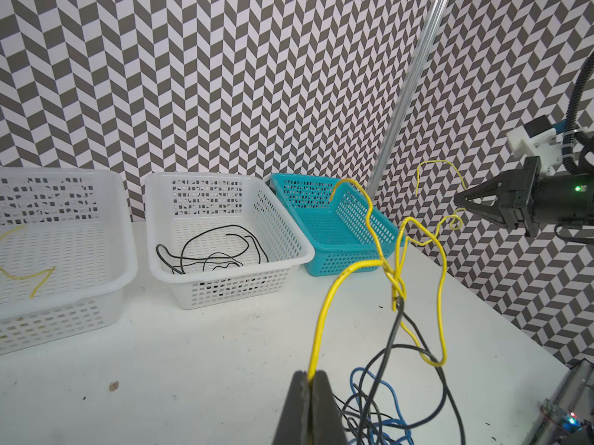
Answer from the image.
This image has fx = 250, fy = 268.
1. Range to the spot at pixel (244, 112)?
It's about 0.645 m away.
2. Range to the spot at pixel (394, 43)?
It's about 0.742 m away.
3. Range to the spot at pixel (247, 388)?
It's about 0.344 m away.
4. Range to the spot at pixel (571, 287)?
It's about 0.533 m away.
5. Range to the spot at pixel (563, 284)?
It's about 0.545 m away.
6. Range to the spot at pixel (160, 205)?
It's about 0.580 m away.
